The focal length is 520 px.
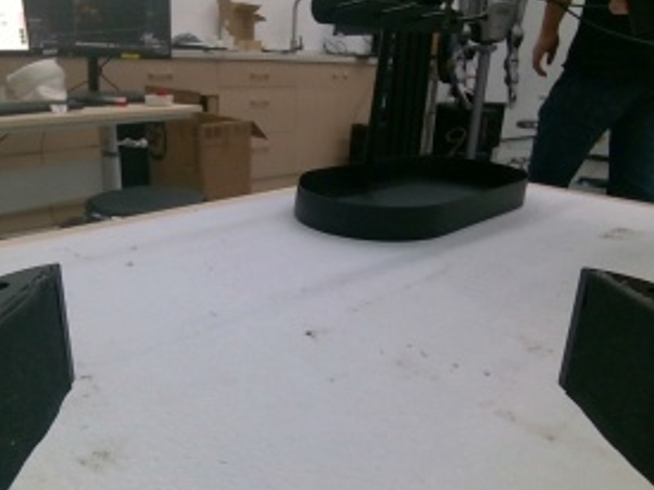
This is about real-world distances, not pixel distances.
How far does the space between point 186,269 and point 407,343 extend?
0.164 meters

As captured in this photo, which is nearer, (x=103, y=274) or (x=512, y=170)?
(x=103, y=274)

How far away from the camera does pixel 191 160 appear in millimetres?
2363

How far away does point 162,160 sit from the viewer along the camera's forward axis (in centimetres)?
255.9

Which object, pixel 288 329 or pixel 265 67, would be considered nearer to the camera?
pixel 288 329

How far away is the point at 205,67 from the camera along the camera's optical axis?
265.1 centimetres

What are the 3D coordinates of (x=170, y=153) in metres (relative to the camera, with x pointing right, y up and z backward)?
(-0.777, 0.452, -2.488)

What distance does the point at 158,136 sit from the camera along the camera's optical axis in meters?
2.504

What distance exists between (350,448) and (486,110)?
4.136m

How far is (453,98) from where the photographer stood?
387.6cm

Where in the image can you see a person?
(631,86)

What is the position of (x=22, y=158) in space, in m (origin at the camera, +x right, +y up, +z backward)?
(-1.226, 0.352, -1.953)

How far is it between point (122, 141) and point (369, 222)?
7.477ft

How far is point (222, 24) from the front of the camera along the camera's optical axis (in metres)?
3.013

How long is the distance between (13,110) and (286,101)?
1.940m

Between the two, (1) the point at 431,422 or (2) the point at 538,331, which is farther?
(2) the point at 538,331

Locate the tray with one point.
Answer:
(407, 193)

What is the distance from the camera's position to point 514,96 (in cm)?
397.0

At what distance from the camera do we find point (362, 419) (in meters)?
0.215
